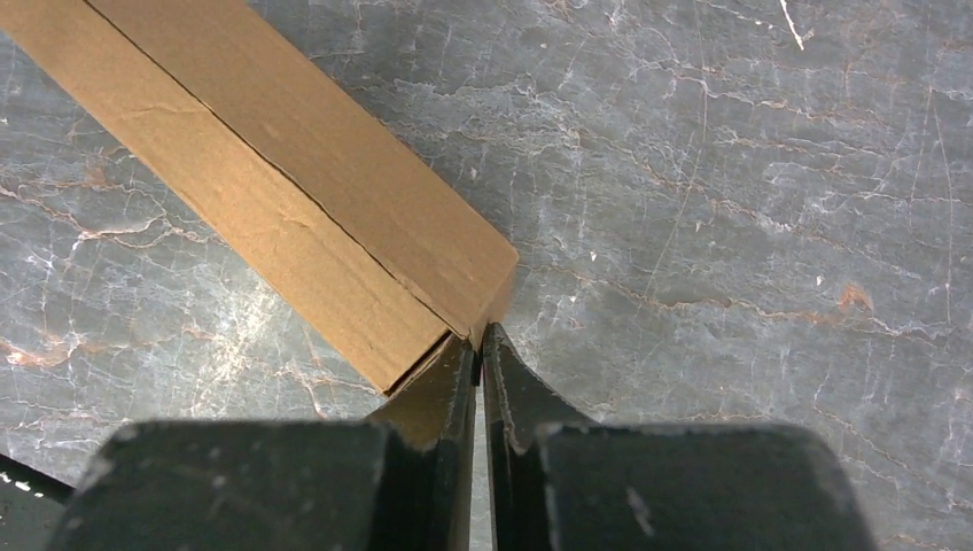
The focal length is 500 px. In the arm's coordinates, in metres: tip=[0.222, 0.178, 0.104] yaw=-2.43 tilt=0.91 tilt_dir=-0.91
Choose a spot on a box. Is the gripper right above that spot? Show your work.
Box: at (244, 86)
Spot straight below the gripper: (467, 315)
Error right in the image ≈ -0.068 m
Error up in the image ≈ 0.072 m
Image right, in the arm's axes = (cos(yaw), sin(yaw)) = (cos(-2.43), sin(-2.43)) = (-0.757, -0.653)
Image up, in the arm's axes = (-sin(yaw), cos(yaw)) = (0.653, -0.757)
Move = error right × image right + error up × image up = -0.068 × (-0.757, -0.653) + 0.072 × (0.653, -0.757) = (0.098, -0.010) m
New position = tip + move = (0.222, 0.178) + (0.098, -0.010) = (0.320, 0.168) m
Distance to move = √(0.098² + (-0.010)²) = 0.099 m
Lined up (within 0.02 m)? 0.099 ≥ 0.02, so no
